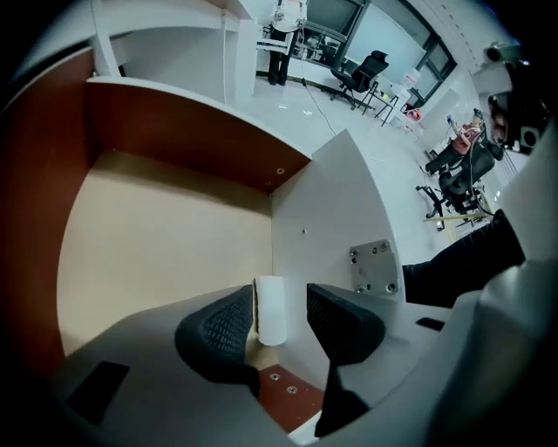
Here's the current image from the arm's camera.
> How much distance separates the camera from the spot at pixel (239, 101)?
About 1130 millimetres.
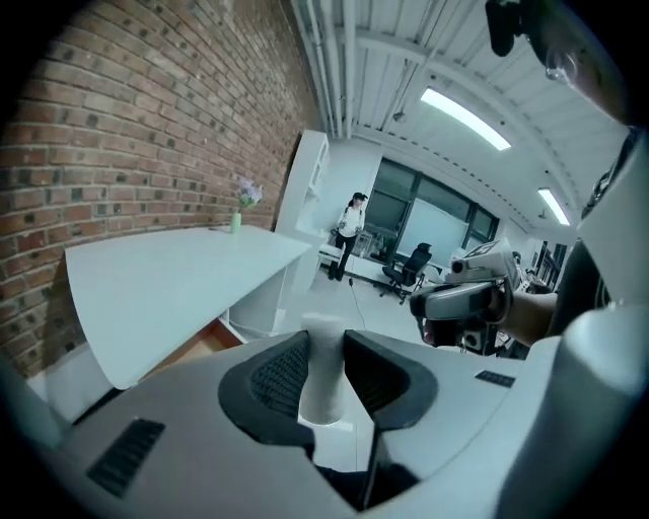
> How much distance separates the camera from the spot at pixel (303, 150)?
About 1673 millimetres.
